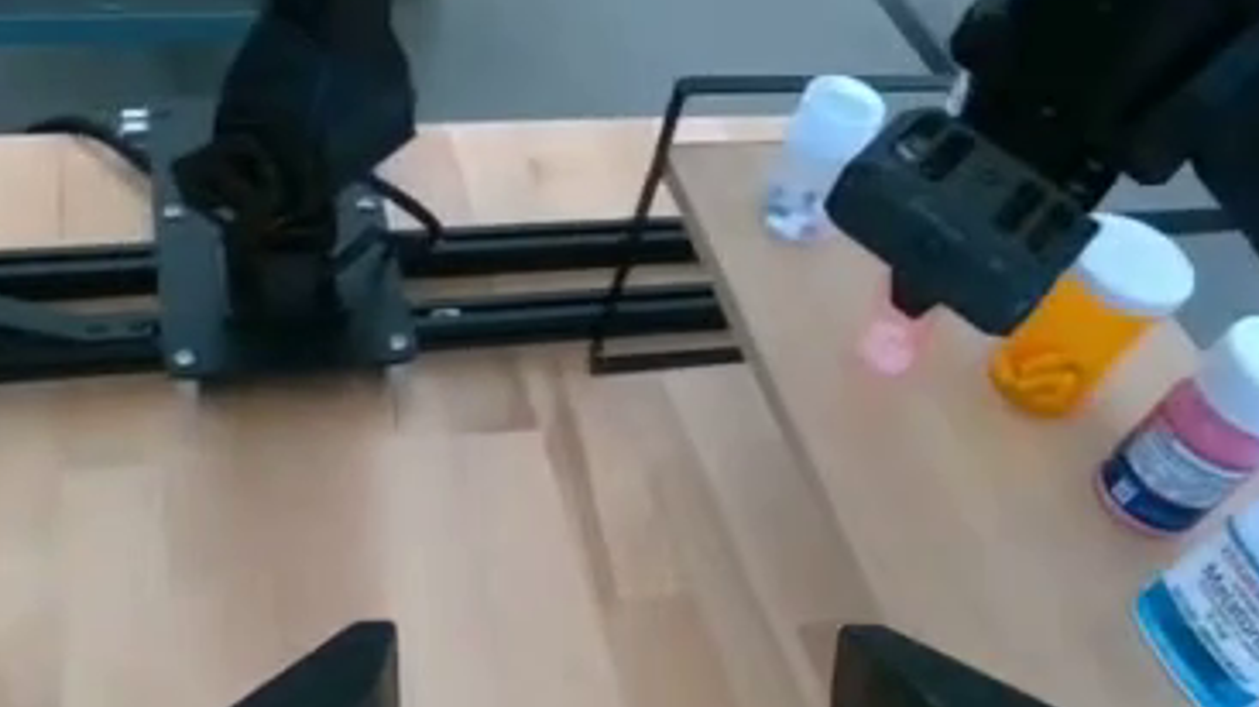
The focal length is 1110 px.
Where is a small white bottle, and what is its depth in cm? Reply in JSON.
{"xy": [838, 118], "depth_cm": 43.4}
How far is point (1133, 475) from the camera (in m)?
0.388
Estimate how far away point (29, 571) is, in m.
0.492
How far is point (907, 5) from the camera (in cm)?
237.5
